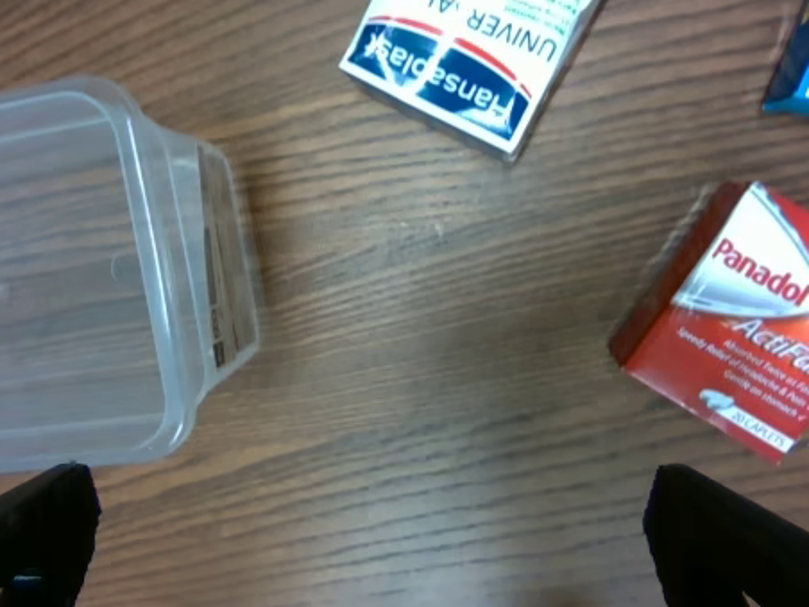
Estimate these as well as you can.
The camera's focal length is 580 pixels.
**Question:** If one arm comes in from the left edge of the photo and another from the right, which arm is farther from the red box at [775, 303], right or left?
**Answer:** left

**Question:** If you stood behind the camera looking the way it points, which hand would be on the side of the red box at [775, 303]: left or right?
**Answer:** right

